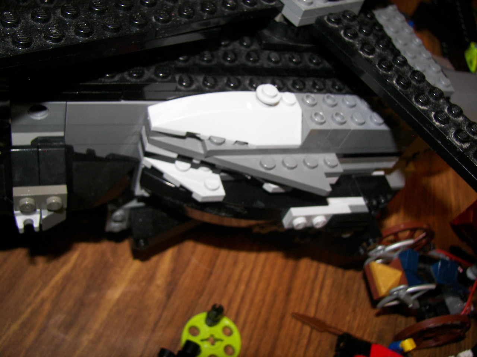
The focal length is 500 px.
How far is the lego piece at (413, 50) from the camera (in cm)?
20.1
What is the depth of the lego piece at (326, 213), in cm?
18.2
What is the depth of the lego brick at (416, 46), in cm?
20.1
